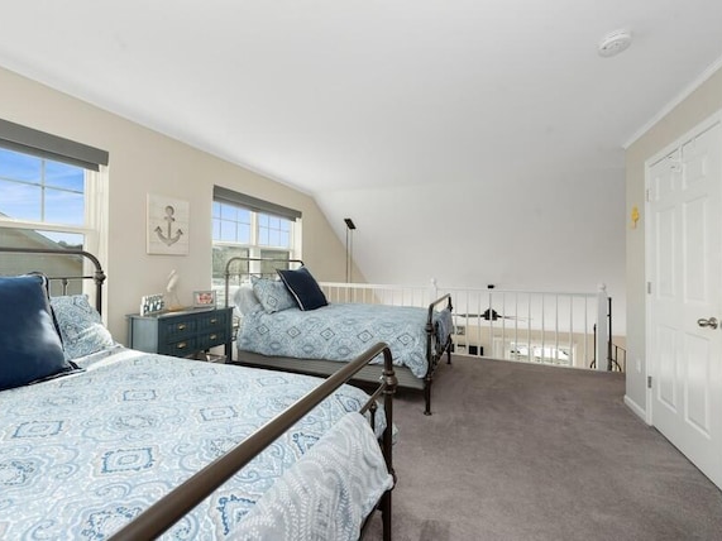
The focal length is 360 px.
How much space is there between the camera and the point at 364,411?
1378mm

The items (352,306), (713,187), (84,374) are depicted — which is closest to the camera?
(84,374)

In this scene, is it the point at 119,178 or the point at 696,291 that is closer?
the point at 696,291

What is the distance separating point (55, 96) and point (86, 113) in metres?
0.20

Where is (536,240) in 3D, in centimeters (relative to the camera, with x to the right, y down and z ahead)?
(256, -43, 536)

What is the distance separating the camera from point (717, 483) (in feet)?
6.52

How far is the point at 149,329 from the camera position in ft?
8.89

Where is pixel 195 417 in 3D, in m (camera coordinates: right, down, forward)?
(-0.56, 0.49, 1.19)

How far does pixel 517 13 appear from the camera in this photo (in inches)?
66.7

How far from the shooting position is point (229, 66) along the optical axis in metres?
2.14

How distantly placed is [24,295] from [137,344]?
51.2 inches

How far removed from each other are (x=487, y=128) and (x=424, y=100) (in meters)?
0.80

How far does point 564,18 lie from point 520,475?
2.37 meters

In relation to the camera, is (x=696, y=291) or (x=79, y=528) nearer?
(x=79, y=528)

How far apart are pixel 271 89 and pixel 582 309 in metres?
6.13

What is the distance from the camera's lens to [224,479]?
0.61 meters

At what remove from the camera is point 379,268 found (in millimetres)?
6817

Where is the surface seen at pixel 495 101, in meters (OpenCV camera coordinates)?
(0.94, -1.19, 2.58)

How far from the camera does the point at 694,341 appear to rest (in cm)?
224

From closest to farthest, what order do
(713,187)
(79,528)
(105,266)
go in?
(79,528) → (713,187) → (105,266)

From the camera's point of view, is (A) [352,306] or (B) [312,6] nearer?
(B) [312,6]

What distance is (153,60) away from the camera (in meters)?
2.08

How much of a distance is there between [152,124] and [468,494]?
353cm
